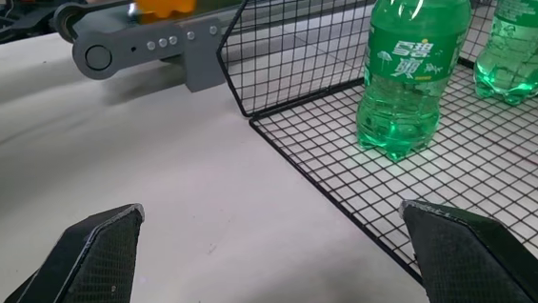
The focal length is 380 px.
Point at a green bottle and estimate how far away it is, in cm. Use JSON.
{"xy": [416, 64], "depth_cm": 24.3}
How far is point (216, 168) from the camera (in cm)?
29.2
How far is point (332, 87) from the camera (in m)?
0.38
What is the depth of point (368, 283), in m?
0.21
